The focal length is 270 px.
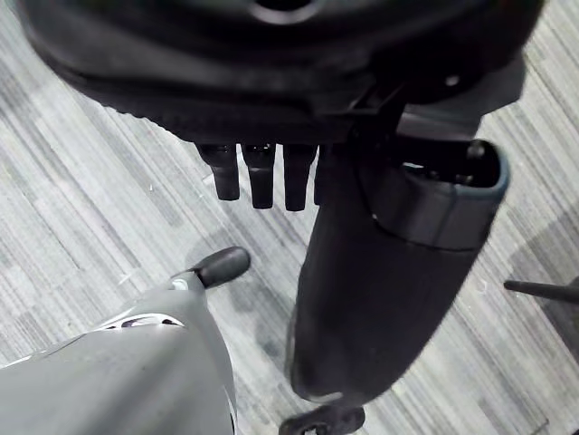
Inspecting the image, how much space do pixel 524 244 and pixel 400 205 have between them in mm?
795

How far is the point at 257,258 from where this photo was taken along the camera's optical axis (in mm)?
625

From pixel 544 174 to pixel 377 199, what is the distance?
843 millimetres

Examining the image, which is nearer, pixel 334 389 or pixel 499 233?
pixel 334 389

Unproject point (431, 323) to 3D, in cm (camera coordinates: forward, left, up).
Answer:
(8.2, -3.9, -2.9)

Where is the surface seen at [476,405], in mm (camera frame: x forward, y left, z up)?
(650, -424, -425)

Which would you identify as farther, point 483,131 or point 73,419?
point 483,131

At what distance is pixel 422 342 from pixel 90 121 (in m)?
0.775

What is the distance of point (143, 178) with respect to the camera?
0.611 m

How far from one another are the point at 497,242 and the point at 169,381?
2.431 feet

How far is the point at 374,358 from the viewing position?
94mm

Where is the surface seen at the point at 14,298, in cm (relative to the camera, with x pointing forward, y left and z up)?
(60.6, 64.3, -15.8)

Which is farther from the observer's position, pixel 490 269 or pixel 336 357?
pixel 490 269

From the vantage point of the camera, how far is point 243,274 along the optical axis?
62.3 centimetres

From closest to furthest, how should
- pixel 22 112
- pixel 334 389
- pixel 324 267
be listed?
pixel 324 267 < pixel 334 389 < pixel 22 112

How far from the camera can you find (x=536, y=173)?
661mm

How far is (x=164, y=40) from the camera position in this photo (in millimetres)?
44

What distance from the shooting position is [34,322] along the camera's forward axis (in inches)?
23.90

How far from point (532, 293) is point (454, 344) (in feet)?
0.695

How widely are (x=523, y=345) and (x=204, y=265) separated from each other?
78.0 cm

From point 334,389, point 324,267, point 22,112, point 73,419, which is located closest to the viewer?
point 324,267

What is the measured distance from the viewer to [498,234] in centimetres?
65.8

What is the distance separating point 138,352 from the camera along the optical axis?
0.189 metres
